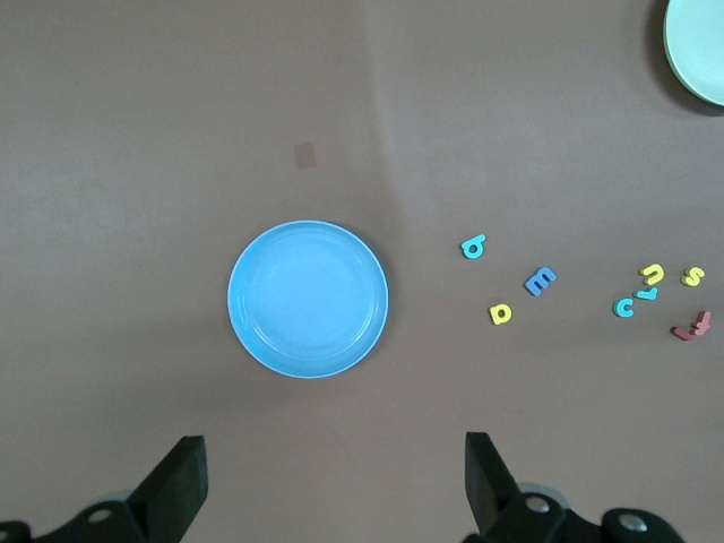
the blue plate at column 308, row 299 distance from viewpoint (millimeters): 561
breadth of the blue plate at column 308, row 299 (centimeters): 19.9
